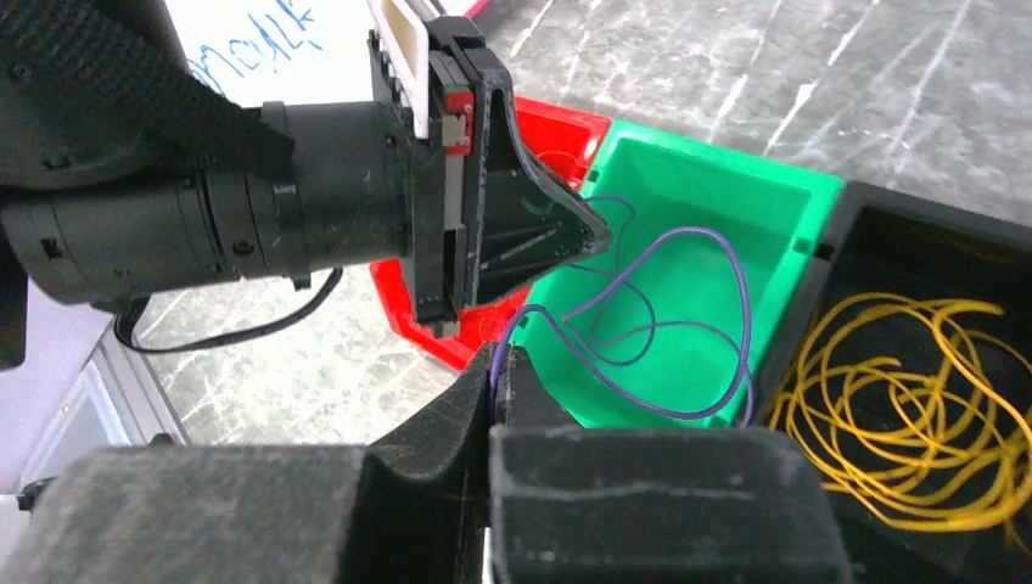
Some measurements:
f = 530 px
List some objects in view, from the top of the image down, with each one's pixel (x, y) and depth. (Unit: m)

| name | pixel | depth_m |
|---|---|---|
| green plastic bin | [773, 215] | 0.286 |
| black plastic bin | [875, 239] | 0.256 |
| yellow cable | [958, 456] | 0.242 |

